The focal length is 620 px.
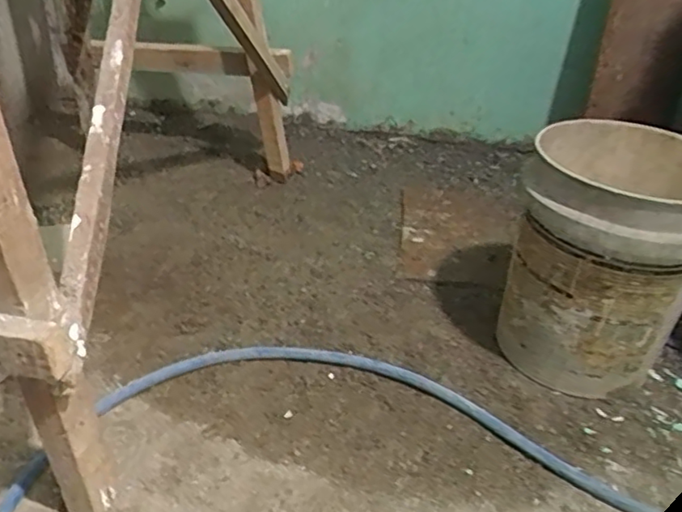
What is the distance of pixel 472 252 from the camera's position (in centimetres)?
135.2

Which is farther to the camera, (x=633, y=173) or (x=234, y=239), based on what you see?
(x=234, y=239)

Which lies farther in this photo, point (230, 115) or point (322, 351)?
point (230, 115)

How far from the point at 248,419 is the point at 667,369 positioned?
2.466 ft

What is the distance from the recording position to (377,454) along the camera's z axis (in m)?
0.890

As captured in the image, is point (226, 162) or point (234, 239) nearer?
point (234, 239)

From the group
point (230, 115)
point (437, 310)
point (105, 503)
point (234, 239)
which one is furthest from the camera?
point (230, 115)

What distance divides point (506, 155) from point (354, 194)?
0.521 metres

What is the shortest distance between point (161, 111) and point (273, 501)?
1.320m

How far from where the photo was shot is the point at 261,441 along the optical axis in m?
0.888

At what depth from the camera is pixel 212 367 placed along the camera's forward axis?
39.21 inches

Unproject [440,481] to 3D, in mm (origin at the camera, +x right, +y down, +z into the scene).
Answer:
(138, 314, 867)

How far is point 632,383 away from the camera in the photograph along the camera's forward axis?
104.1cm

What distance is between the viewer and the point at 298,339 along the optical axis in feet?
3.549

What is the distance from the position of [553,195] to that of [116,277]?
0.795 metres

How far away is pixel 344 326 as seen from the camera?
3.692ft

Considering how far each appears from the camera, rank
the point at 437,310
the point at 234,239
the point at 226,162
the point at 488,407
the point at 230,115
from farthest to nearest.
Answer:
the point at 230,115 > the point at 226,162 > the point at 234,239 > the point at 437,310 > the point at 488,407

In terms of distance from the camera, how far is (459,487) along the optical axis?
86.3cm

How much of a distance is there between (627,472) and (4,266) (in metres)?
0.870

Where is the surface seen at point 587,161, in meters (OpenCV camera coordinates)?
(0.429, -0.164, 1.091)

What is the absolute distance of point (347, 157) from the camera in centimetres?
163.3

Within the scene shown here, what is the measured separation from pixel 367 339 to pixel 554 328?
31.2cm

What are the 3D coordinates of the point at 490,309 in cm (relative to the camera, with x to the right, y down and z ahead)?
(28.3, 10.0, 118.1)
